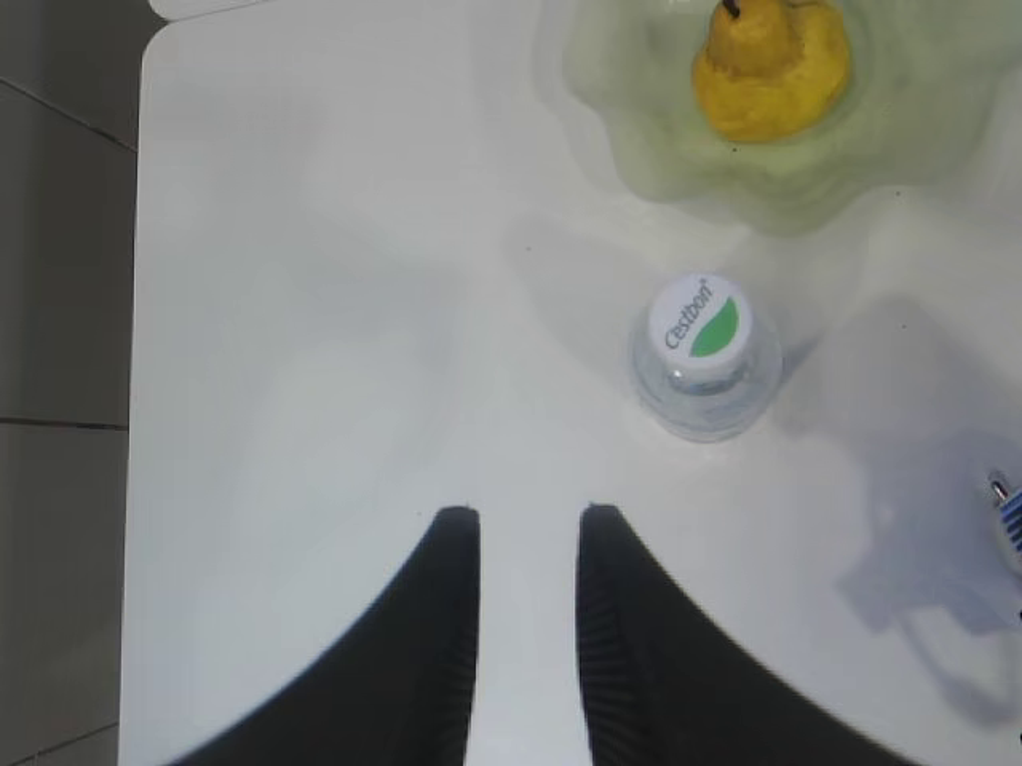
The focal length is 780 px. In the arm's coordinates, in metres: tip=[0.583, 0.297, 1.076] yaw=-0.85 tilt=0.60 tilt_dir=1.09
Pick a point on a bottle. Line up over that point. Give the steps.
Bottle: at (708, 358)
Going straight down, the gripper lands at: (659, 523)
Error right in the picture ≈ 0.028 m
Error up in the picture ≈ 0.054 m
Picture right, in the arm's axes = (cos(yaw), sin(yaw)) = (cos(-0.85), sin(-0.85)) = (0.660, -0.751)
Picture up, in the arm's axes = (-sin(yaw), cos(yaw)) = (0.751, 0.660)
Move = error right · picture right + error up · picture up = 0.028 · (0.660, -0.751) + 0.054 · (0.751, 0.660) = (0.059, 0.015) m
New position = tip + move = (0.583, 0.297) + (0.059, 0.015) = (0.642, 0.312) m
Length of the move = √(0.059² + 0.015²) = 0.061 m
Lined up before moving (within 0.02 m)? 0.061 ≥ 0.02, so no
